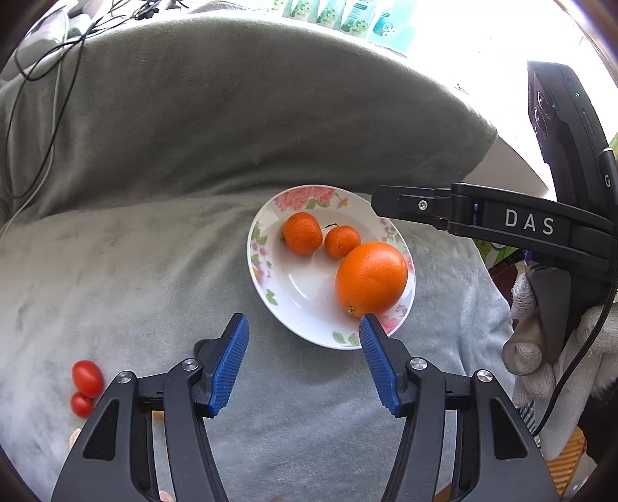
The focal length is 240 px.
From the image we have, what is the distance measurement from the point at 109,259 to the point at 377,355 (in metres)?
0.243

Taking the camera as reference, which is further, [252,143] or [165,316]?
[252,143]

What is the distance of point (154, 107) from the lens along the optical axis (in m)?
0.157

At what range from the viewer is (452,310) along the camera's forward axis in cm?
27.0

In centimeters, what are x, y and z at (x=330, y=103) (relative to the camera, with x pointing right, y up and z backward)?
(2.7, 16.0, -21.0)

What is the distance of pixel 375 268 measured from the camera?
7.39 inches

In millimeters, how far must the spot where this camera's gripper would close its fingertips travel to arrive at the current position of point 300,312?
69

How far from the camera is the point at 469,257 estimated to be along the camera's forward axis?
33.9 cm

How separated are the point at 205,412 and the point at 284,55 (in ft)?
0.814

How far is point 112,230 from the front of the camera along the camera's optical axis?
19.1 cm

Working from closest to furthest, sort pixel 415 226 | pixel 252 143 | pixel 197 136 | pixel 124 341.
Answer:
pixel 124 341 → pixel 197 136 → pixel 252 143 → pixel 415 226

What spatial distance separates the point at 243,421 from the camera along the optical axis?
0.504 feet

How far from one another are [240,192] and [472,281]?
36.9 centimetres

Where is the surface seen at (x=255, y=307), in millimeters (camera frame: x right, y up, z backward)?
(-44, -45, -206)

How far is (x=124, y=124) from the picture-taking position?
15.6cm

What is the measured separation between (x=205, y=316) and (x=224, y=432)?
0.102m

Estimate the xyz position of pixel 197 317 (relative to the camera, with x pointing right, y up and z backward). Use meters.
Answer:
(-0.092, -0.052, -0.186)

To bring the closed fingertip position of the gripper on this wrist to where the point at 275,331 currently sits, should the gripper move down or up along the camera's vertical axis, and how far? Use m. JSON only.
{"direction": "down", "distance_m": 0.031}

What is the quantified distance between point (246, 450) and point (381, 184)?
1.212 ft

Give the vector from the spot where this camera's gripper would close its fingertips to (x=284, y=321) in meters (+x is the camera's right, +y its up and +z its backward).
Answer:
(-0.015, -0.015, -0.047)

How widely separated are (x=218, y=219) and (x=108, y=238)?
0.127 m

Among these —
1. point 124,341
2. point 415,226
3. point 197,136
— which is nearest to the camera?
point 124,341

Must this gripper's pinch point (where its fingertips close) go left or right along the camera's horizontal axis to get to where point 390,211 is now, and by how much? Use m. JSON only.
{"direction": "right", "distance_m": 0.049}

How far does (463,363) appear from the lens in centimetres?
23.2

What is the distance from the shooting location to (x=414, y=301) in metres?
0.260

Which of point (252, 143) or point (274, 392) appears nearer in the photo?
point (274, 392)

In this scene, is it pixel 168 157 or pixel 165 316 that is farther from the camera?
pixel 168 157
